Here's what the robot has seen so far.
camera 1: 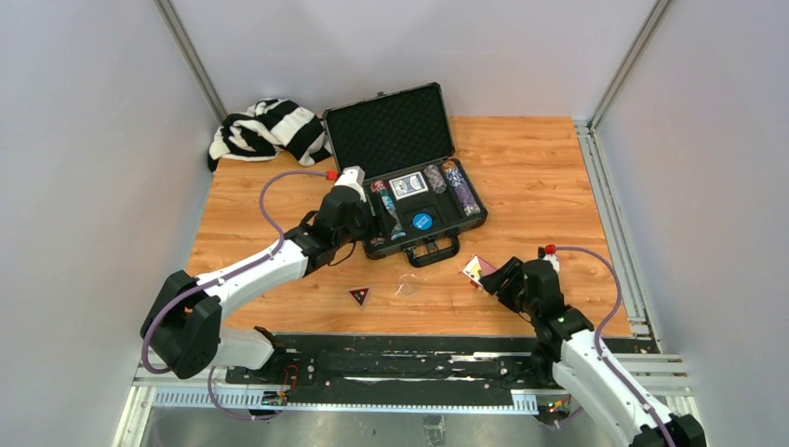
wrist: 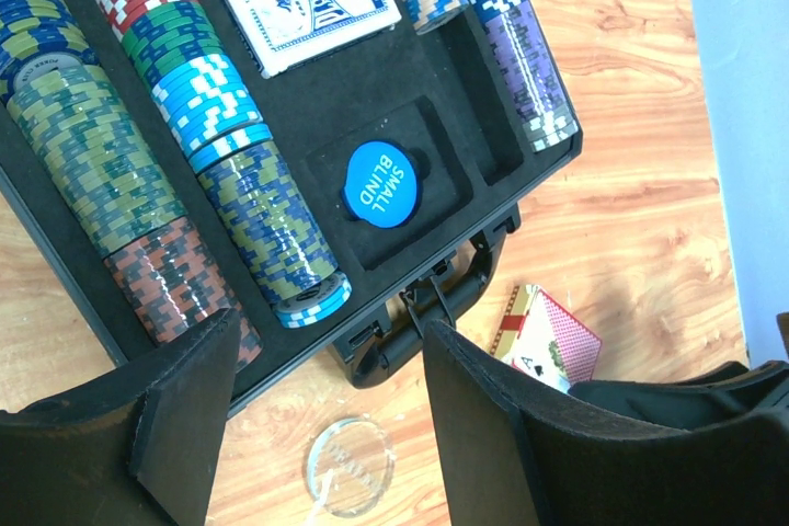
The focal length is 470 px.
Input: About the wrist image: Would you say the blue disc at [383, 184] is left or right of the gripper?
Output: right
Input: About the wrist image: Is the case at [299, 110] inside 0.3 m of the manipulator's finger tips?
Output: yes
